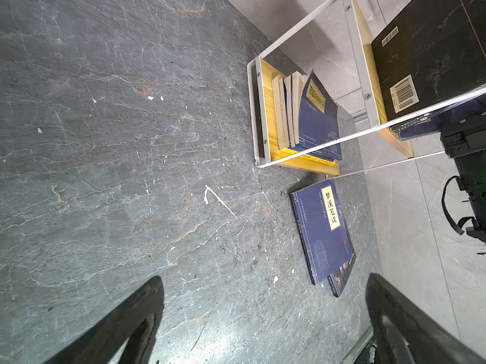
Panning which way, right or left, would bring the barcode at pixel <392, 33> through the centre of the view before it exits? Answer: right
Pushing a blind up over this picture from the bottom, which disappears first: the barcode at pixel <392, 33> or the yellow title label at pixel <328, 192>? Answer: the yellow title label
